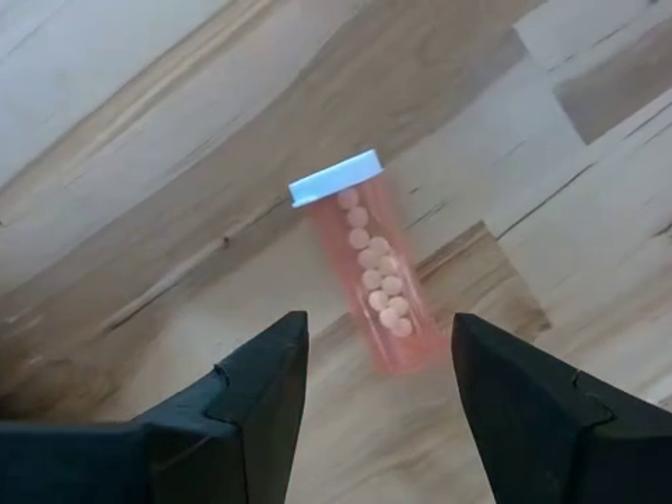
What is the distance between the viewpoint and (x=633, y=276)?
0.144 metres

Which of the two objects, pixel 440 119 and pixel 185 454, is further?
pixel 440 119

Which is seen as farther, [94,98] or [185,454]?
[94,98]

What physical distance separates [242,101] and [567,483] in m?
0.126

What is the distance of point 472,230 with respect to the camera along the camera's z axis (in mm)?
143

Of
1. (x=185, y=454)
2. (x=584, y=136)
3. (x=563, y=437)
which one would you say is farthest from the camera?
(x=584, y=136)

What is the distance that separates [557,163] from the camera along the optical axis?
139mm

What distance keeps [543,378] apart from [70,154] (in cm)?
14.5

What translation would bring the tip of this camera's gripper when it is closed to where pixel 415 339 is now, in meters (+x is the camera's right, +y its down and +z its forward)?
(0.013, 0.009, 0.039)

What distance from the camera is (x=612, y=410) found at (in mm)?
61

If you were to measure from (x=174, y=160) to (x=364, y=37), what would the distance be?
0.069 m

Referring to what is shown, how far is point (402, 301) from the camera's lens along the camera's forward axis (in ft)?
0.480

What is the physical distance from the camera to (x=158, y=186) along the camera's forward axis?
0.143 m

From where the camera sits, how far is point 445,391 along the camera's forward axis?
150mm

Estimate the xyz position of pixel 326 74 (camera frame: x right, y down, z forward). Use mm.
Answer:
(-3, -54, 137)

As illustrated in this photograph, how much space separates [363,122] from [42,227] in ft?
0.351

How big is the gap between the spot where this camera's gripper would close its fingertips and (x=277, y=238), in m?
0.053

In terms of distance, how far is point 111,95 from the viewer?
0.140 meters

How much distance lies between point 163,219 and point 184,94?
0.039 meters

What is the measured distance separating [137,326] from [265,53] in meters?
0.096

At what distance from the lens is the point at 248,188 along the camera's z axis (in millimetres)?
143

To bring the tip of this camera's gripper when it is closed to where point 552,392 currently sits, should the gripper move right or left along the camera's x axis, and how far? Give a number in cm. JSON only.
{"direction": "right", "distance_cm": 2.0}

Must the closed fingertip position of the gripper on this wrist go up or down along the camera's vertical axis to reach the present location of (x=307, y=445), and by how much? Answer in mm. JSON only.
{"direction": "down", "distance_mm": 46}

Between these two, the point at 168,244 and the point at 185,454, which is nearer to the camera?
the point at 185,454

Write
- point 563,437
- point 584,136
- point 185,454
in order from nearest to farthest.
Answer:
point 185,454, point 563,437, point 584,136

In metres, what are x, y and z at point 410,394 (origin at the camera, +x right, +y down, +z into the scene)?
(0.025, 0.048, 0.151)

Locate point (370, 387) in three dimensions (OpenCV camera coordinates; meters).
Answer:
(0.012, 0.045, 0.151)
